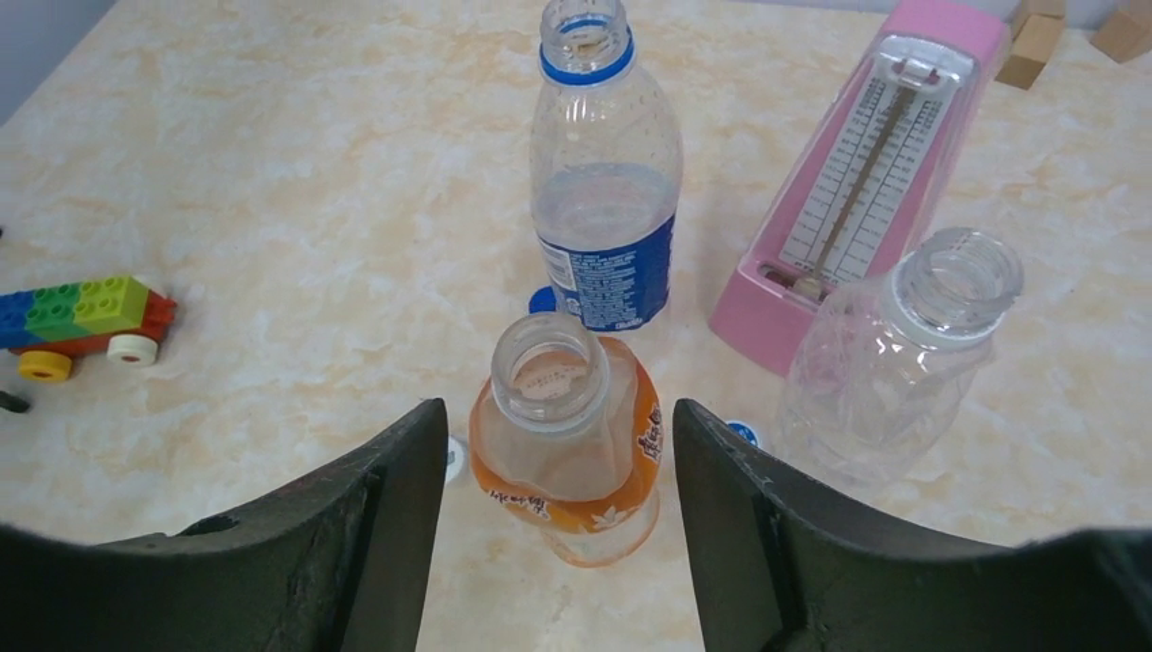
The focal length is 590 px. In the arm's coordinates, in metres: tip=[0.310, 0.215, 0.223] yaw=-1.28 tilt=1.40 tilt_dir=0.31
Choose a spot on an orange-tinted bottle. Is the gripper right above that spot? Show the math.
Orange-tinted bottle: at (565, 427)
Spot straight below the gripper: (565, 425)
Gap right in the picture ~ 0.000 m
Gap up in the picture ~ 0.000 m
Picture right, in the arm's axes = (cos(yaw), sin(yaw)) = (cos(-1.28), sin(-1.28)) = (0.287, -0.958)
Picture up, in the arm's axes = (-sin(yaw), cos(yaw)) = (0.958, 0.287)
Move = gap right * picture right + gap up * picture up = 0.000 * (0.287, -0.958) + 0.000 * (0.958, 0.287) = (0.000, 0.000) m
New position = tip + move = (0.310, 0.215) + (0.000, 0.000) = (0.310, 0.215) m
Distance to move = sqrt(0.000**2 + 0.000**2) = 0.000 m
Lined up (within 0.02 m)? 0.000 < 0.02, so yes
